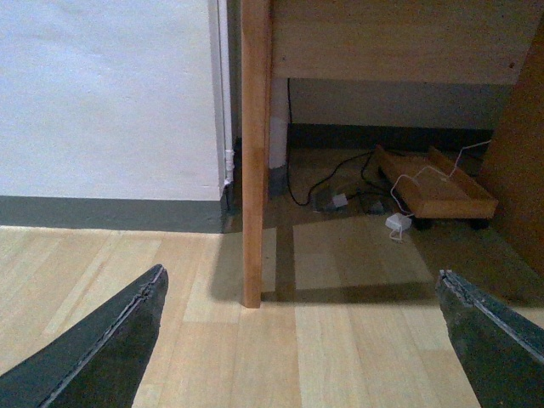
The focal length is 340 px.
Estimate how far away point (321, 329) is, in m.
0.71
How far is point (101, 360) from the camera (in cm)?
6.9
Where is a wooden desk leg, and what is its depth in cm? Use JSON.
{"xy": [256, 25], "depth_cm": 48.3}
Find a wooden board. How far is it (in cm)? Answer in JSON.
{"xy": [439, 195], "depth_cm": 105.7}
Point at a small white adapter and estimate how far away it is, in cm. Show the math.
Location: (399, 223)
Endpoints: (388, 218), (409, 227)
Size in pixels = √((409 - 388)² + (227 - 218)²) = 23 px
Real size ≈ 6.7 cm
Depth = focal length × real size / size in pixels = 340 × 6.7 / 23 = 99.0 cm
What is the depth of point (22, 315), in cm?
72.7
